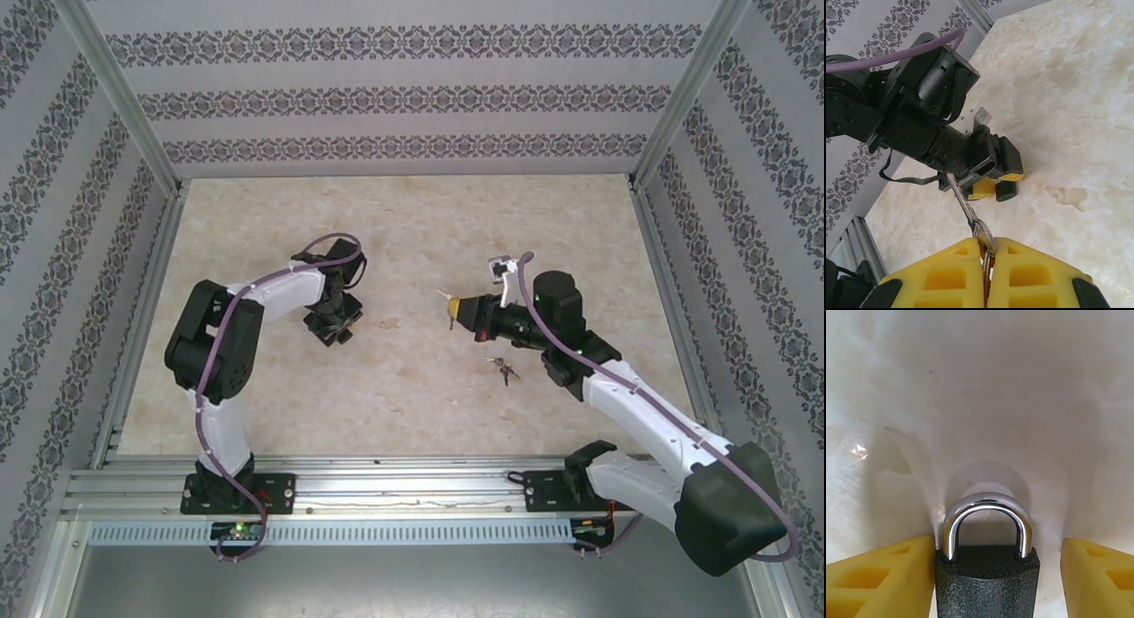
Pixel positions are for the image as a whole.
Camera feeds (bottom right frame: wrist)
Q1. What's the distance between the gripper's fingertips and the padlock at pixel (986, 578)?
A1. Around 1.3 centimetres

